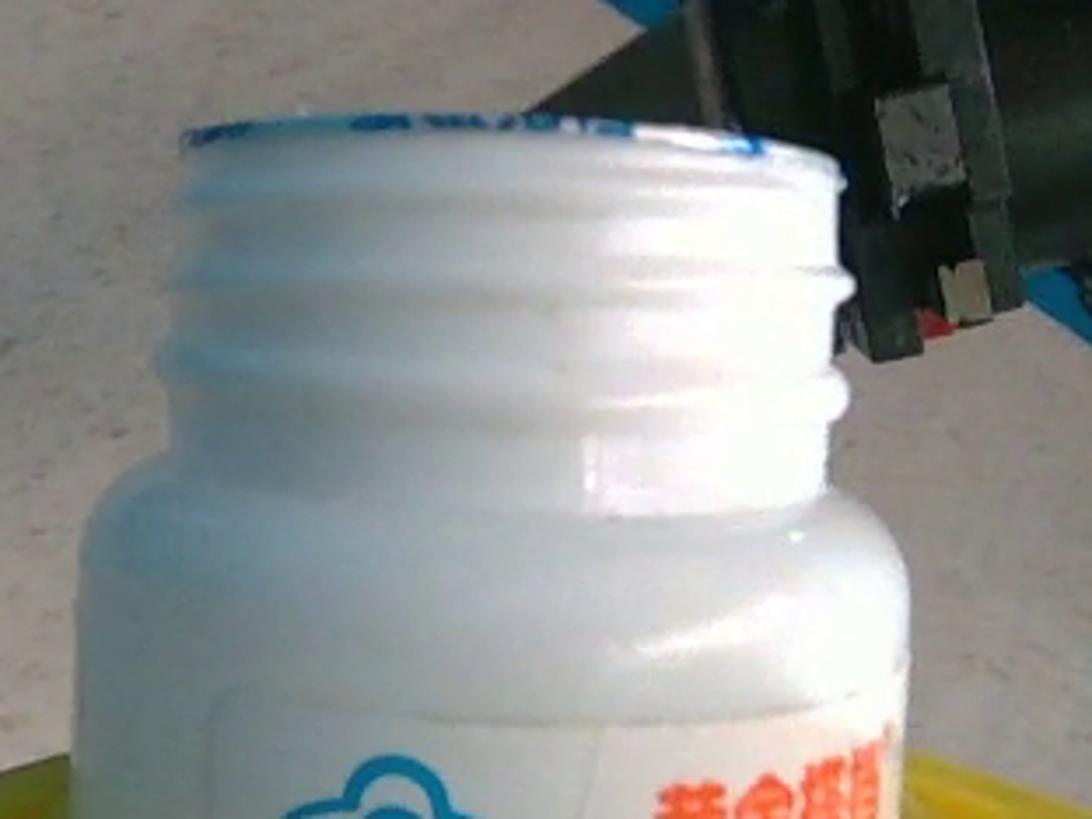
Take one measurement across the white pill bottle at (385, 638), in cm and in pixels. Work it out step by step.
Actual span ~ 4.1 cm
Opposite edges: (78, 638), (904, 638)
Apparent span = 904 - 78 = 826 px
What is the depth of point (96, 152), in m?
0.483
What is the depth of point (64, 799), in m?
0.079
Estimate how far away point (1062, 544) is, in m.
0.533
